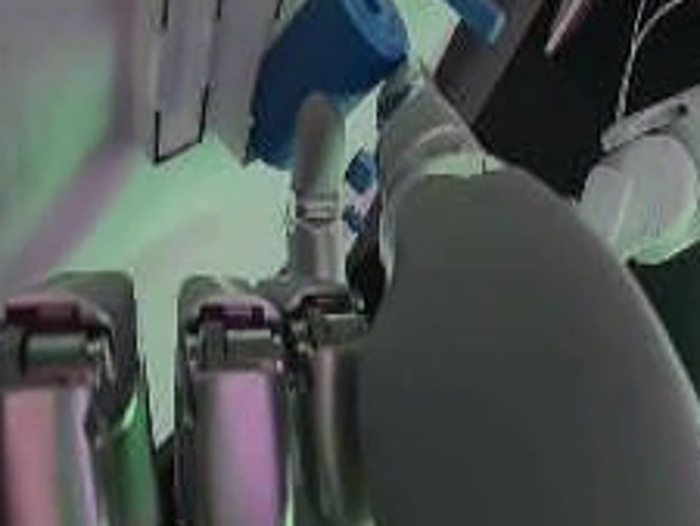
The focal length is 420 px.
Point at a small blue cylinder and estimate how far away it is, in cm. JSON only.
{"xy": [346, 35], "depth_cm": 11.6}
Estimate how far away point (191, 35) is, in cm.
9.9
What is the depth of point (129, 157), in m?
0.119
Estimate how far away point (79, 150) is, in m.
0.099
